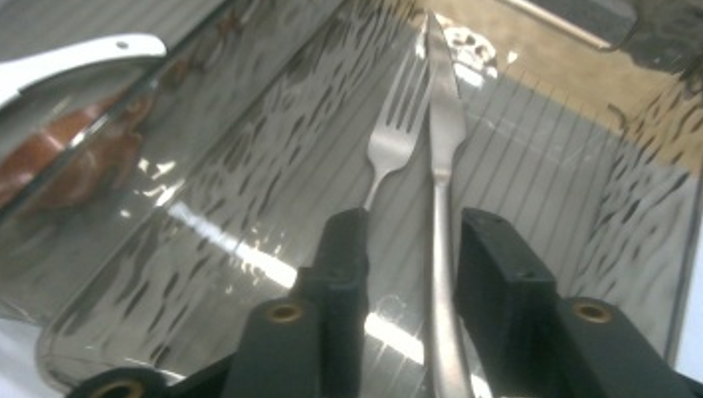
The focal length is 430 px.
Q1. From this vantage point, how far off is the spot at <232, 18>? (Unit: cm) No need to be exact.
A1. 17 cm

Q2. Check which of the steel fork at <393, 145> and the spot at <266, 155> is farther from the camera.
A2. The steel fork at <393, 145>

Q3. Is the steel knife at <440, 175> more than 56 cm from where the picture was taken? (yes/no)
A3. No

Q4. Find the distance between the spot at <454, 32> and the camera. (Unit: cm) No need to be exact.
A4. 27 cm

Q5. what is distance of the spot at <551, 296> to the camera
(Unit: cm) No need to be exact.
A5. 7 cm

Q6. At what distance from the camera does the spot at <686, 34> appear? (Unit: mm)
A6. 212 mm

